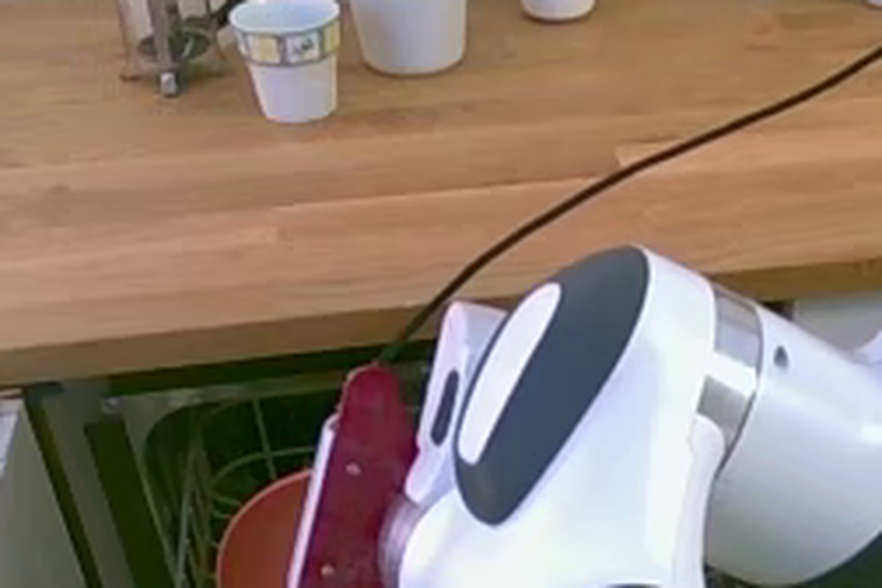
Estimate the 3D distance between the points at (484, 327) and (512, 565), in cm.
17.6
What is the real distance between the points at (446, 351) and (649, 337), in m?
0.20
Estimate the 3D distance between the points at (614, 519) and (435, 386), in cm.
21.8
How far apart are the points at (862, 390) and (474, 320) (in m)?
0.19
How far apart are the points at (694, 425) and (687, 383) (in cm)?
1.4
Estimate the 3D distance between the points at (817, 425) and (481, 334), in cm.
17.3
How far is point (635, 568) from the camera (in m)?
0.42
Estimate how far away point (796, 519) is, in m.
0.47
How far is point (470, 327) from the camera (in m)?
0.58
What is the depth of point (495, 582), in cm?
44.0
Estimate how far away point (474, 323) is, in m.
0.59
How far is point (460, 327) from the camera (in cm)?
58.6
